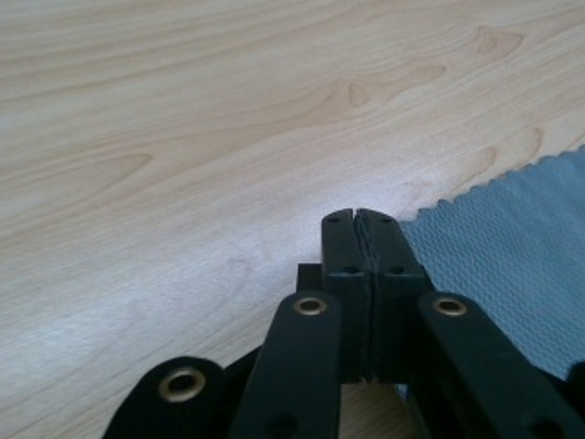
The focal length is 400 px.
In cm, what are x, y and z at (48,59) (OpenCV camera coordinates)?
(-11.7, -7.7, 19.7)

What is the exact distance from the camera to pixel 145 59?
7.98 inches

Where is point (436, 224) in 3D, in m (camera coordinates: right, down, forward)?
(0.061, 0.002, 0.166)

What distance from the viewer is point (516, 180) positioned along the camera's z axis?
0.183 metres

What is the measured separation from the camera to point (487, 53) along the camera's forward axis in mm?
228

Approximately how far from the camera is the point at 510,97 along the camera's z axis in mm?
212

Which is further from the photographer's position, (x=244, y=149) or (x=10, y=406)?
(x=244, y=149)

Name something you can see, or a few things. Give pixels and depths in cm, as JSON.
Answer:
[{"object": "cloth", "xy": [569, 247], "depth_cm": 16.6}]

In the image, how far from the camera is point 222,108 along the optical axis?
0.192 metres

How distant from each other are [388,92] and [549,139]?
8.8cm

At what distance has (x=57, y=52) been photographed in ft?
0.655

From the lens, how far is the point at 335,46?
8.61 inches

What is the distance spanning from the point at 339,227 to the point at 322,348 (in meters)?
0.052

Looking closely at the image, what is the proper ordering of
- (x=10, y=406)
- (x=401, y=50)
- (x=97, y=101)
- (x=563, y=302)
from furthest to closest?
(x=401, y=50) > (x=97, y=101) > (x=563, y=302) > (x=10, y=406)

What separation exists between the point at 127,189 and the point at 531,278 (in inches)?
6.73

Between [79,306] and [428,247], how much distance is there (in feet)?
0.438

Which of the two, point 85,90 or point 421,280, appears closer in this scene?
point 421,280

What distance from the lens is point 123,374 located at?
0.135 meters
